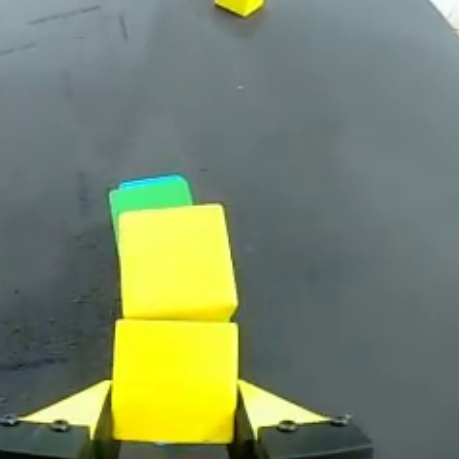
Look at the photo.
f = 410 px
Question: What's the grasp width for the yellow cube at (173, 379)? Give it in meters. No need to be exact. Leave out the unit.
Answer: 0.03

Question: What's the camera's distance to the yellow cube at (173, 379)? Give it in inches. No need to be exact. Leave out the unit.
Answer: 4

